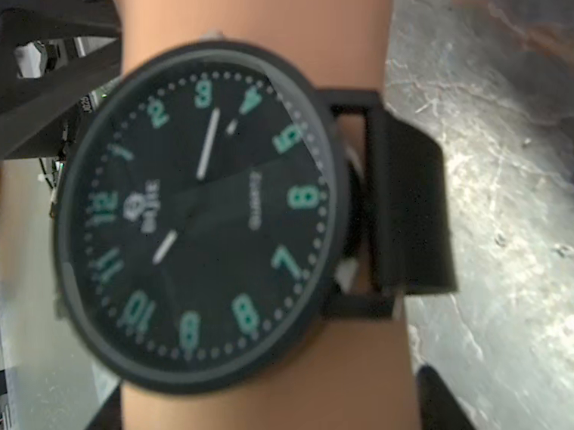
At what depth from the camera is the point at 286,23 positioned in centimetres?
7.9

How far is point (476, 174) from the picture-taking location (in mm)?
138

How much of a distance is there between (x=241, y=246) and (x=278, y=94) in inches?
0.81

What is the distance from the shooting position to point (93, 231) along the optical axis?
7.8cm

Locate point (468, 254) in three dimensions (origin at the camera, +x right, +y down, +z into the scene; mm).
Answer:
(49, 8, 143)

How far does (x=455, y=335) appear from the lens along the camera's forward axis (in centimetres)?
15.1

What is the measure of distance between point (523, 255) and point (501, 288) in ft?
0.036

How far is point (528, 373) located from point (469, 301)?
2.0 cm

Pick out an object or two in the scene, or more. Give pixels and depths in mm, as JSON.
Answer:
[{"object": "watch", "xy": [200, 212], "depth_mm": 74}]

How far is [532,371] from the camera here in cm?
13.6

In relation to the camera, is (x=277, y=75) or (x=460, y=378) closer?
(x=277, y=75)

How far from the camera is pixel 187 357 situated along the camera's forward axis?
7.1 centimetres

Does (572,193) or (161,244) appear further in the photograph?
(572,193)

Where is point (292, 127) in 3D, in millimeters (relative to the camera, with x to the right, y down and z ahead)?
(1, -12, 71)

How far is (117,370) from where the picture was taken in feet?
0.241

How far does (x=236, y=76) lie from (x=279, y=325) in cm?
3.3

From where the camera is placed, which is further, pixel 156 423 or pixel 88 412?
pixel 88 412

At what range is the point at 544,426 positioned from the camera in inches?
5.36
